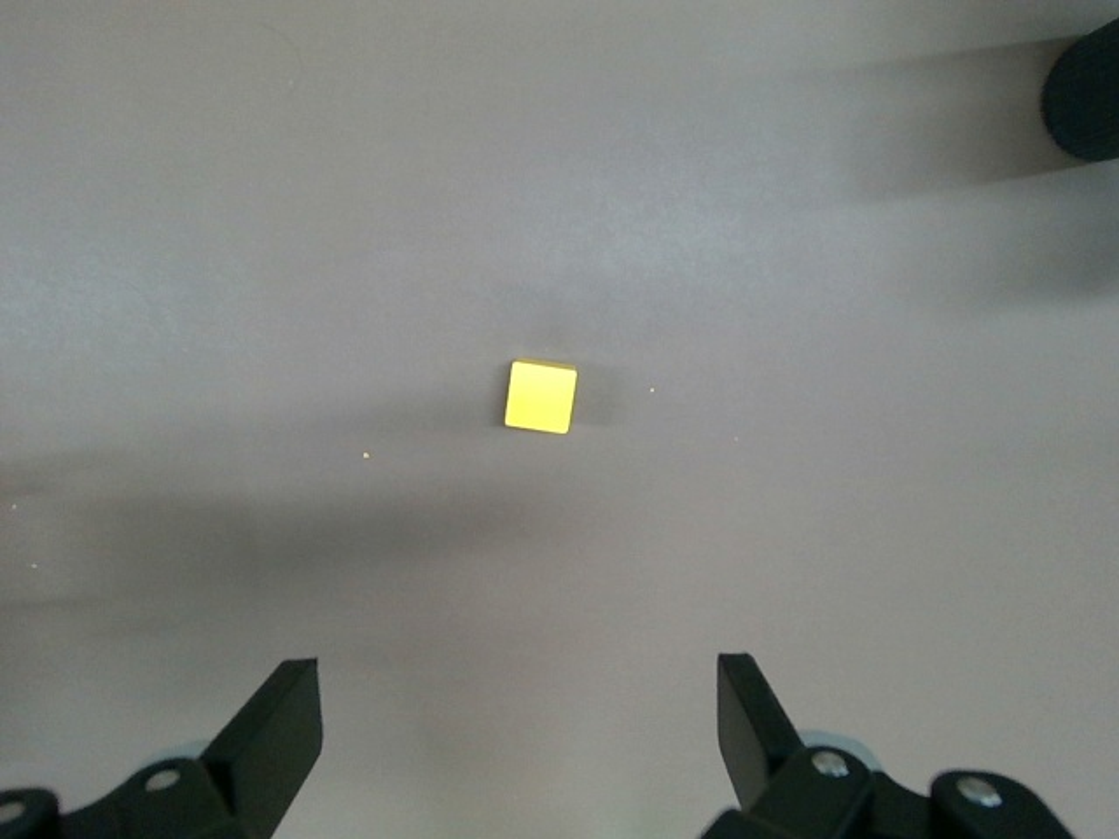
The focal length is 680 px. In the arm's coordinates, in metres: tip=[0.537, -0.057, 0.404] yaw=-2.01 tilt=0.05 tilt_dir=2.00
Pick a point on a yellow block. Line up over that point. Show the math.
Yellow block: pixel (541, 397)
Where the gripper would land: (559, 429)
Gap right in the image ≈ -0.013 m
Gap up in the image ≈ 0.025 m
Image right, in the arm's axes = (cos(yaw), sin(yaw)) = (cos(-2.01), sin(-2.01)) = (-0.425, -0.905)
Image up, in the arm's axes = (-sin(yaw), cos(yaw)) = (0.905, -0.425)
Move = gap right × image right + gap up × image up = -0.013 × (-0.425, -0.905) + 0.025 × (0.905, -0.425) = (0.028, 0.001) m
New position = tip + move = (0.537, -0.057) + (0.028, 0.001) = (0.565, -0.056) m
Length of the move = √(0.028² + 0.001²) = 0.028 m
Lined up before the move (within 0.02 m)? 0.028 ≥ 0.02, so no
